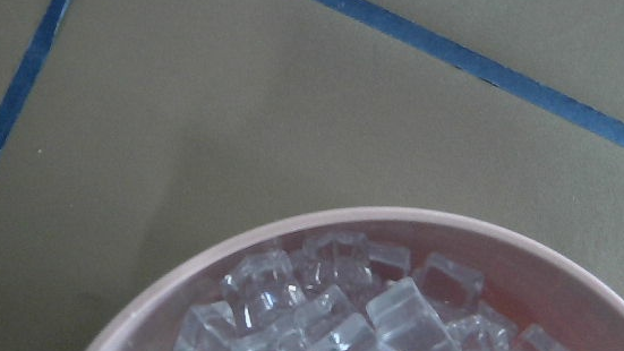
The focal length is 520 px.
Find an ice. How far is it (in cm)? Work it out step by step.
Location: (411, 332)
Opposite edges: (385, 347), (435, 313)
Size in pixels = sqrt((435 - 385)**2 + (347 - 313)**2) = 60 px
Real size ~ 2.0 cm
Distance from the camera = focal length * real size / size in pixels = 520 * 2.0 / 60 = 17.3 cm
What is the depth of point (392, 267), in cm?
19.4
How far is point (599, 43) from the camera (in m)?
0.243
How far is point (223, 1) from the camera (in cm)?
24.0
